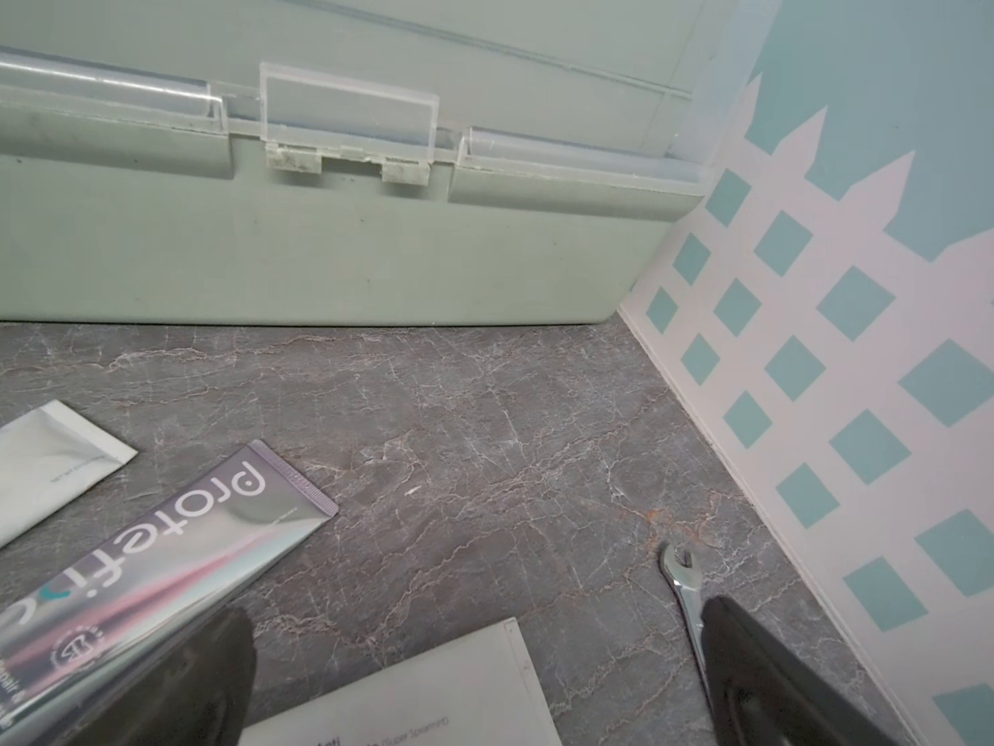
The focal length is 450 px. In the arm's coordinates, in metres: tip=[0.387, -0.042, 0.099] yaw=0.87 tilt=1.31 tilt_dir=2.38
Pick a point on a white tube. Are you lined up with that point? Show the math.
White tube: pixel (396, 723)
Spot straight below the gripper: (426, 744)
Gap right in the image ≈ -0.011 m
Gap up in the image ≈ 0.004 m
Image right, in the arm's axes = (cos(yaw), sin(yaw)) = (cos(0.87), sin(0.87)) = (0.645, 0.764)
Image up, in the arm's axes = (-sin(yaw), cos(yaw)) = (-0.764, 0.645)
Move = gap right × image right + gap up × image up = -0.011 × (0.645, 0.764) + 0.004 × (-0.764, 0.645) = (-0.010, -0.006) m
Goal = tip + move = (0.387, -0.042) + (-0.010, -0.006) = (0.377, -0.048) m
Distance to move = √((-0.010)² + (-0.006)²) = 0.012 m
Lined up (within 0.02 m)? 0.012 < 0.02, so yes
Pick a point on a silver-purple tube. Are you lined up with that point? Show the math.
Silver-purple tube: pixel (173, 557)
Spot straight below the gripper: (426, 744)
Gap right in the image ≈ -0.096 m
Gap up in the image ≈ 0.045 m
Image right, in the arm's axes = (cos(yaw), sin(yaw)) = (cos(0.87), sin(0.87)) = (0.645, 0.764)
Image up, in the arm's axes = (-sin(yaw), cos(yaw)) = (-0.764, 0.645)
Move = gap right × image right + gap up × image up = -0.096 × (0.645, 0.764) + 0.045 × (-0.764, 0.645) = (-0.096, -0.044) m
Goal = tip + move = (0.387, -0.042) + (-0.096, -0.044) = (0.291, -0.086) m
Distance to move = √((-0.096)² + (-0.044)²) = 0.106 m
Lined up (within 0.02 m)? 0.106 ≥ 0.02, so no
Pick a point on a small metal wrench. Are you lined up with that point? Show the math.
Small metal wrench: pixel (677, 564)
Spot straight below the gripper: (426, 744)
Gap right in the image ≈ 0.125 m
Gap up in the image ≈ 0.082 m
Image right, in the arm's axes = (cos(yaw), sin(yaw)) = (cos(0.87), sin(0.87)) = (0.645, 0.764)
Image up, in the arm's axes = (-sin(yaw), cos(yaw)) = (-0.764, 0.645)
Move = gap right × image right + gap up × image up = 0.125 × (0.645, 0.764) + 0.082 × (-0.764, 0.645) = (0.018, 0.148) m
Goal = tip + move = (0.387, -0.042) + (0.018, 0.148) = (0.405, 0.106) m
Distance to move = √(0.018² + 0.148²) = 0.149 m
Lined up (within 0.02 m)? 0.149 ≥ 0.02, so no
